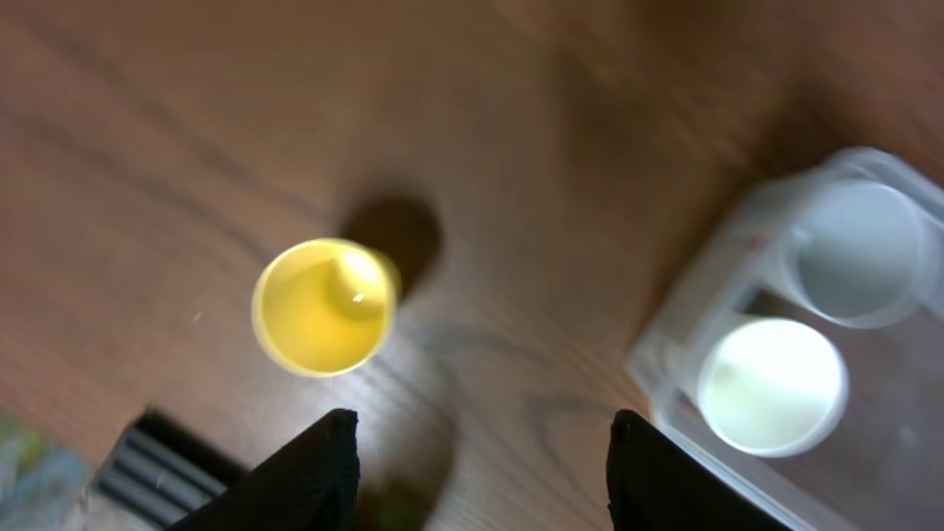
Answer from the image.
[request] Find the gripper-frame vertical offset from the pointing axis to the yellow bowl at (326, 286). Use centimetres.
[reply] down by 8.9 centimeters
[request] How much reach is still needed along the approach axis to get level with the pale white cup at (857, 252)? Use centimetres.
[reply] 19.7 centimeters
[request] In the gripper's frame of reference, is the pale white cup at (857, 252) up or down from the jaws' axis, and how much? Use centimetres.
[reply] down by 4.8 centimeters
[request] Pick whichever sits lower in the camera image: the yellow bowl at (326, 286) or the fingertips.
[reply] the fingertips
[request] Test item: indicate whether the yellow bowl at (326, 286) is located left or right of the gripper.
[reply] left
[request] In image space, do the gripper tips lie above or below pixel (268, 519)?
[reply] above
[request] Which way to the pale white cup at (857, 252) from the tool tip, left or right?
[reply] right
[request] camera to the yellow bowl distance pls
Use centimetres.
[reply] 33.9 centimeters
